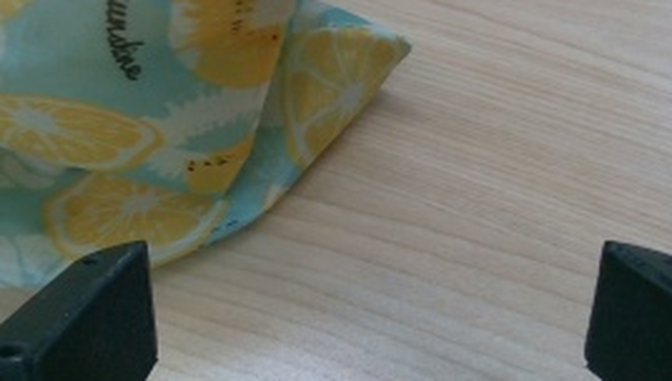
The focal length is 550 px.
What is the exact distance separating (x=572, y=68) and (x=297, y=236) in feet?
0.371

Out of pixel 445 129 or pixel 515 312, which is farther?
pixel 445 129

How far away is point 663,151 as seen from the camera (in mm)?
172

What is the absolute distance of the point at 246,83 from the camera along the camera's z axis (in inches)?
5.23

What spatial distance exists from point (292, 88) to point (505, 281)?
80 millimetres

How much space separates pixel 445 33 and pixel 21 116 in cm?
14.4

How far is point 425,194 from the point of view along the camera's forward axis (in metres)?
0.166

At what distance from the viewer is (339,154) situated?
175 millimetres

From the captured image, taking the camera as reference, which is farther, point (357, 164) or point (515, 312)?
point (357, 164)

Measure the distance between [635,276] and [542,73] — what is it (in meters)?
0.123

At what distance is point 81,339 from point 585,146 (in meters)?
0.156

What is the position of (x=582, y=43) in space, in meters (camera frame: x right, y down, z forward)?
(0.087, -0.052, 0.199)

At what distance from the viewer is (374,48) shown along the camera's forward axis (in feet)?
0.531

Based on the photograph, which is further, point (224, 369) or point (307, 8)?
point (307, 8)

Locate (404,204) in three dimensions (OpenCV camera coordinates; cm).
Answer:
(2.1, 0.4, 16.4)

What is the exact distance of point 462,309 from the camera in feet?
0.476

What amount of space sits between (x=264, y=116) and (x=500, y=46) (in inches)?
3.70

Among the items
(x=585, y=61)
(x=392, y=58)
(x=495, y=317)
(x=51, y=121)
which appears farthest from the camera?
(x=585, y=61)

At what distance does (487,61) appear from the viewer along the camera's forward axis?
195 millimetres

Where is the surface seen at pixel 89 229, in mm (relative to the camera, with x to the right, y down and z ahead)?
(-71, 11, 153)

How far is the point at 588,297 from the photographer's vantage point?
146 mm

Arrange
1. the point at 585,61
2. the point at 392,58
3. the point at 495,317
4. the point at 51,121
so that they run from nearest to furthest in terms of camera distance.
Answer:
the point at 51,121 < the point at 495,317 < the point at 392,58 < the point at 585,61

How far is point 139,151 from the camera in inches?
5.27
